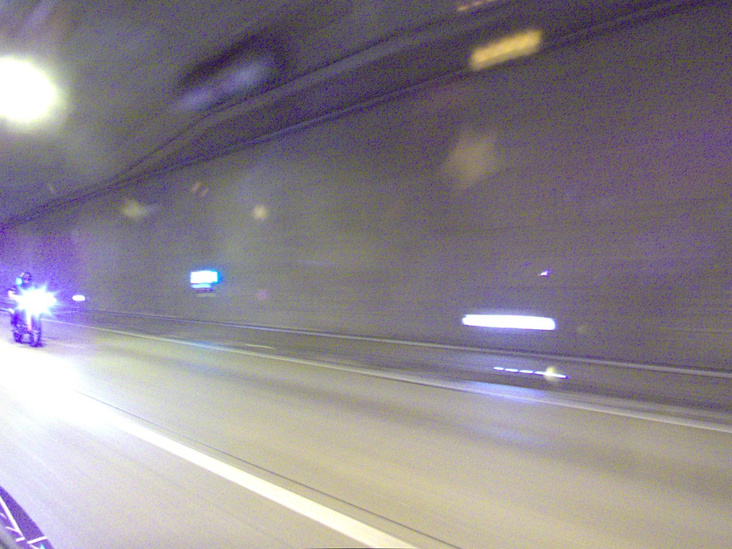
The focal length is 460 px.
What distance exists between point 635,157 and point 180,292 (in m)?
12.5

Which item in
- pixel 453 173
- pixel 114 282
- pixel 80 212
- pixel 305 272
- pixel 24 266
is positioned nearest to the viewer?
pixel 453 173

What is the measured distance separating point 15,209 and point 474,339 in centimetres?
2571

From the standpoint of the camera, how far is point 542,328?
7117 mm

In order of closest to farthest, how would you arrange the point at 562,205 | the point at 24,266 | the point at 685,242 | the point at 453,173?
the point at 685,242 < the point at 562,205 < the point at 453,173 < the point at 24,266

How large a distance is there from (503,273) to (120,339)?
9.65 m

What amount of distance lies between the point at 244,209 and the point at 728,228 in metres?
9.93

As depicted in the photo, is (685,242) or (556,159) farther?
(556,159)

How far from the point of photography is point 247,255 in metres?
11.9

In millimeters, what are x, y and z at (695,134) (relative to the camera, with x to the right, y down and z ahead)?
(4164, -1720, 5801)

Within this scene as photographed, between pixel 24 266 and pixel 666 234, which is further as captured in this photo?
pixel 24 266

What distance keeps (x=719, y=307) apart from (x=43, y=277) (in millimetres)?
27680

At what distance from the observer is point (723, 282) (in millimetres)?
5684

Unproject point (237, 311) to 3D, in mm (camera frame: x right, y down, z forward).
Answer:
(-3454, 977, 12256)

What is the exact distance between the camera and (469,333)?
7.92m

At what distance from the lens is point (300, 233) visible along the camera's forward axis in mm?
10554

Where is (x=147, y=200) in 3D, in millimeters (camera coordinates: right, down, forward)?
(-7418, -2439, 15408)

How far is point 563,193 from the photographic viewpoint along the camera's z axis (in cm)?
689

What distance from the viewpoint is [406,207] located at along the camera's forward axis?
8622 mm

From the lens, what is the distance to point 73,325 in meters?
15.8

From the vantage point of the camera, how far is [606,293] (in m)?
6.53

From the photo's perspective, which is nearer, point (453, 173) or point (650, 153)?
point (650, 153)

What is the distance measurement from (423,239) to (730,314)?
455cm
